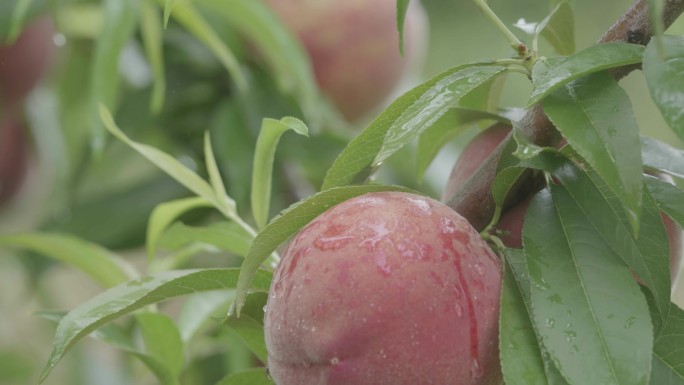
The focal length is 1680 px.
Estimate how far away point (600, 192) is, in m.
0.49
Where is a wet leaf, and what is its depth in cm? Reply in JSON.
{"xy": [667, 79], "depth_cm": 46.5}
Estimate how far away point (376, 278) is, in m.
0.47
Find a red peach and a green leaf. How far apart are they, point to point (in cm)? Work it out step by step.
Red peach: pixel (474, 157), depth ≈ 56.2 cm
Green leaf: pixel (140, 299), depth ≈ 52.0 cm
Offset across the image ≈ 11.6 cm
Depth offset = 56.2 − 52.0 = 4.2 cm
Distance = √(offset across the image² + depth offset²) = √(11.6² + 4.2²) = 12.3 cm
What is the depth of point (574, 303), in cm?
47.4
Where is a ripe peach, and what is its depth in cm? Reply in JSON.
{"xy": [520, 209], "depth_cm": 52.1}
